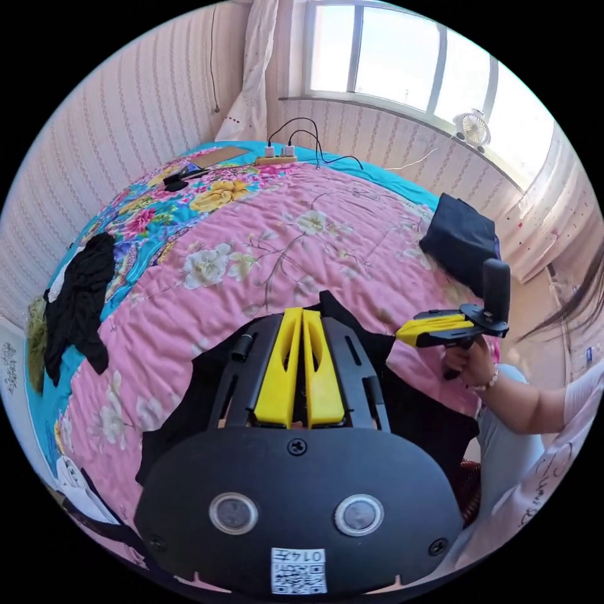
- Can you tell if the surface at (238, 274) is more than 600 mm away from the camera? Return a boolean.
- false
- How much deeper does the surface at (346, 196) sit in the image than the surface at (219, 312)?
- about 192 mm
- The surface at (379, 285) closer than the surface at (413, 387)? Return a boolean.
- false
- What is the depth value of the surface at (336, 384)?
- about 72 mm
